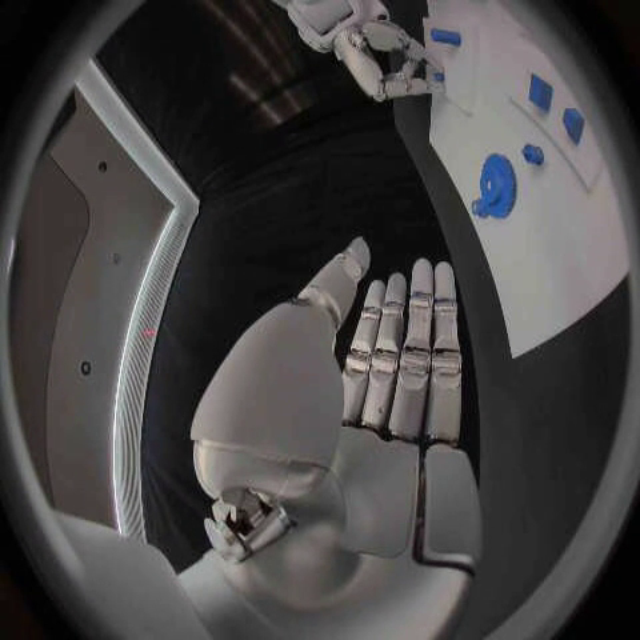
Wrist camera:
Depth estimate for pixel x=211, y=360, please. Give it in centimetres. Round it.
91 centimetres
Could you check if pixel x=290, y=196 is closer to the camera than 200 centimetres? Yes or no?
yes
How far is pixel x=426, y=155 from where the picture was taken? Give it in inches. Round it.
12 inches
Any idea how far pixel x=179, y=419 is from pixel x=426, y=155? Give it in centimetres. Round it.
154 centimetres
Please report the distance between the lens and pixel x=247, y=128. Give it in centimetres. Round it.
104 centimetres
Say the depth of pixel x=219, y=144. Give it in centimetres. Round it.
112 centimetres
